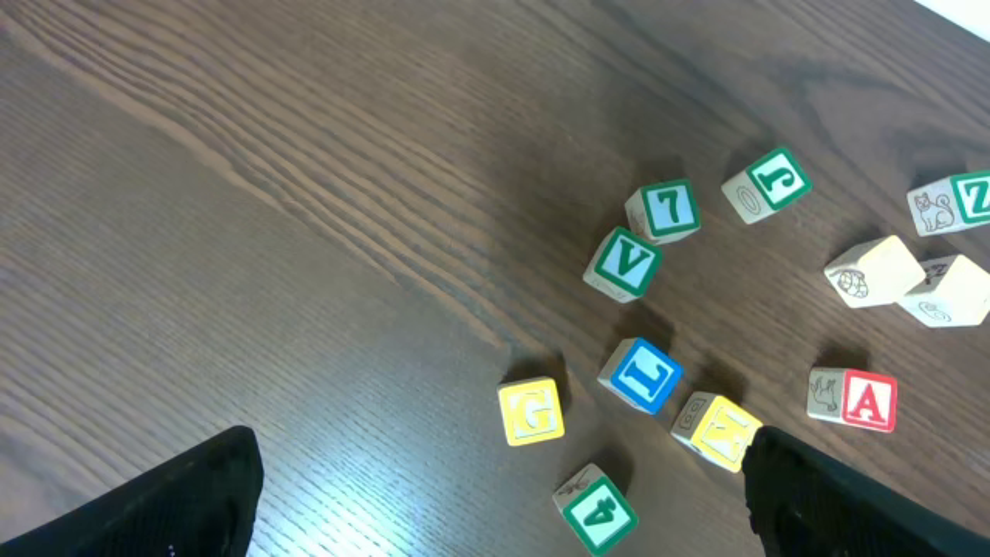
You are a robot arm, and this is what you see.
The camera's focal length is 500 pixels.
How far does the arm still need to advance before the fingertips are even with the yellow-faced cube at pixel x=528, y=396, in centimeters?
roughly 13.8 cm
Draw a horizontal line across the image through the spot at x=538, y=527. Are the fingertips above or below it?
above
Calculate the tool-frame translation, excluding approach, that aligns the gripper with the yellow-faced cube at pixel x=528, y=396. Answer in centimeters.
1.6 cm right; 9.9 cm down
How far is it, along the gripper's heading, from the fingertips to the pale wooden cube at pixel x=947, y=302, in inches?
roughly 6.9 in
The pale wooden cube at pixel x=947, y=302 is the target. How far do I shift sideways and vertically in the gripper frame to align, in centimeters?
25.3 cm right; 6.3 cm down
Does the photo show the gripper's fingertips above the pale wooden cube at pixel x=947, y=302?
no
